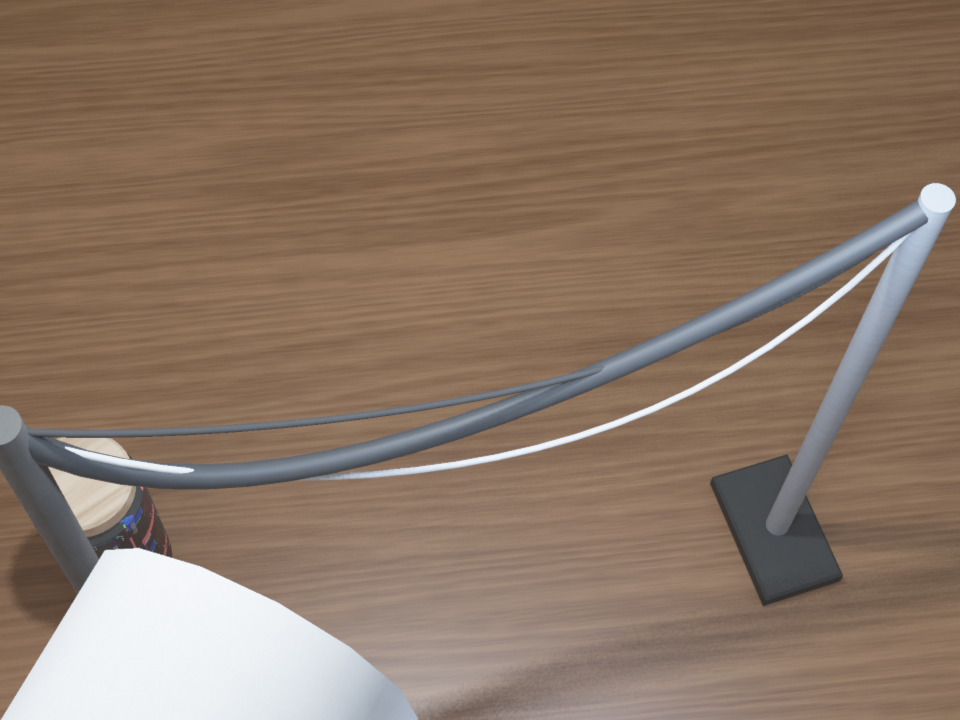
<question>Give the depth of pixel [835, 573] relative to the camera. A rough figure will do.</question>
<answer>About 1048 mm.</answer>
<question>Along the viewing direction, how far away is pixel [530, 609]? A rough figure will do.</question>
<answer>About 1049 mm.</answer>
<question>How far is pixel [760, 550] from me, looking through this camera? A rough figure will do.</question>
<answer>About 1055 mm.</answer>
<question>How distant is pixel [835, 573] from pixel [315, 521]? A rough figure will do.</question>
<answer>About 347 mm.</answer>
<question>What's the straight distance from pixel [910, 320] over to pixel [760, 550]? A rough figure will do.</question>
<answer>About 223 mm.</answer>
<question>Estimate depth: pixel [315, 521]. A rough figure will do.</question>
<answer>About 1075 mm.</answer>
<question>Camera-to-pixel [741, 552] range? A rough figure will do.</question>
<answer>About 1064 mm.</answer>
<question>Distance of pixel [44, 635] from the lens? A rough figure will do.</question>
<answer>About 1035 mm.</answer>
